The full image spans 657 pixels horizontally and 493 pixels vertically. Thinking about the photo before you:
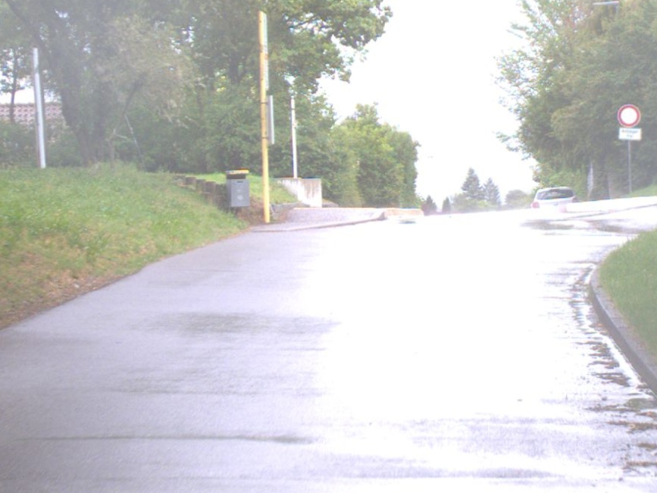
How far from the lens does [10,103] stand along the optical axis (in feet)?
214

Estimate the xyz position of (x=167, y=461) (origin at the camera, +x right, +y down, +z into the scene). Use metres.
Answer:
(-0.77, 1.02, 12.44)

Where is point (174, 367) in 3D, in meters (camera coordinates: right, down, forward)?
(-1.03, 0.80, 17.46)

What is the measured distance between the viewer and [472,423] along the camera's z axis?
46.2 feet

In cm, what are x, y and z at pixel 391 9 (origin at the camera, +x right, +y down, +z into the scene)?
(151, -565, 6224)

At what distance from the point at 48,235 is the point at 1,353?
9.68 meters

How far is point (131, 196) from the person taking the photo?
116ft

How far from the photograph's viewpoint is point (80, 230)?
97.7 ft

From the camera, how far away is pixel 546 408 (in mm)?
15048

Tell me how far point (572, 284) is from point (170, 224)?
8.76m

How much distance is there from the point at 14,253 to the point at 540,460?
13991 millimetres

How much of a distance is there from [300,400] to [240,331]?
5.05 m

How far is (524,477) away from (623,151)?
64.6 m

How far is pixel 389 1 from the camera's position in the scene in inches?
2437

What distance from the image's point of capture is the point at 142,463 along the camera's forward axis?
1241 centimetres

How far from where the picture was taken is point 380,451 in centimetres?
1266

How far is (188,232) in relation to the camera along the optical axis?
33.8m
